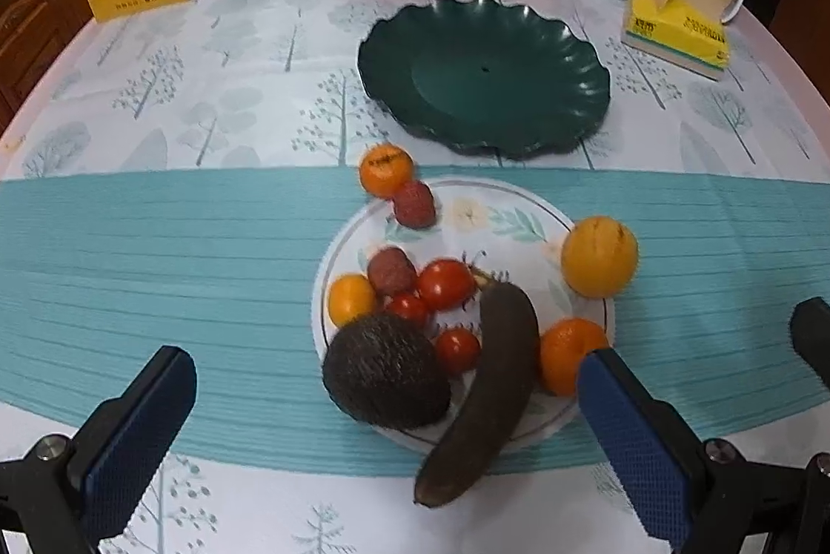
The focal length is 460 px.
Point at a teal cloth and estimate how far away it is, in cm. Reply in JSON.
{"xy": [81, 274], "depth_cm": 31.3}
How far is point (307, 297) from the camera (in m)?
0.30
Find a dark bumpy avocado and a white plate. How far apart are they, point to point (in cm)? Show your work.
Dark bumpy avocado: pixel (382, 374), depth ≈ 21.4 cm
White plate: pixel (496, 226), depth ≈ 32.4 cm
Difference in the image plane ≈ 10.9 cm
Depth difference = 32.4 - 21.4 = 11.0 cm
Total distance = √(difference in the image plane² + depth difference²) = √(10.9² + 11.0²) = 15.5 cm
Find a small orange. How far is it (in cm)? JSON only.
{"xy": [570, 340], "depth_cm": 23.6}
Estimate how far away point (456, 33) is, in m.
0.46
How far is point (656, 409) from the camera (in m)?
0.08
